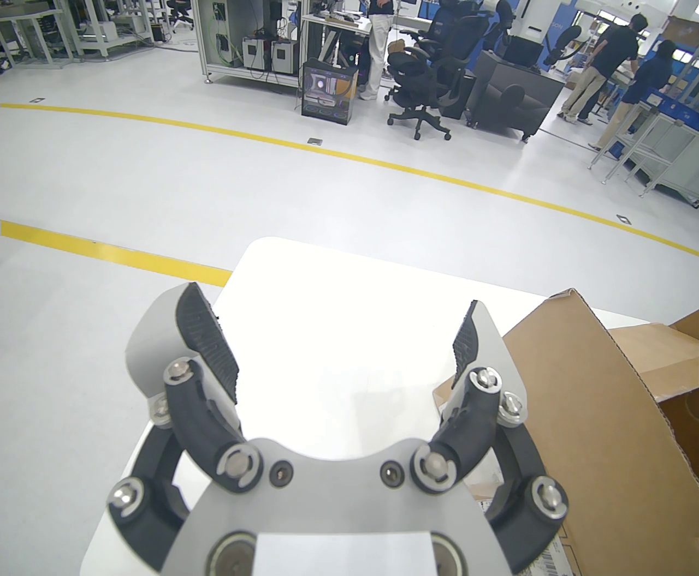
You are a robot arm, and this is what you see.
Operator: Distance of the surface at x=303, y=48 from the lens in centimeters? No need to be exact.
Robot: 245
Operator: In this image, is the surface at x=605, y=423 over 30 cm away from the camera? Reply YES or NO.
Robot: NO
Operator: How do the surface at x=321, y=257 and the surface at x=142, y=53 compare, which is closer to the camera?
Robot: surface at x=321, y=257
Operator: I want to know how far the surface at x=558, y=247 is from the camera. [centimeters] No need to be exact.
Robot: 180
Operator: What's the camera's distance to the surface at x=97, y=145 in centimeters? No need to be exact.
Robot: 179
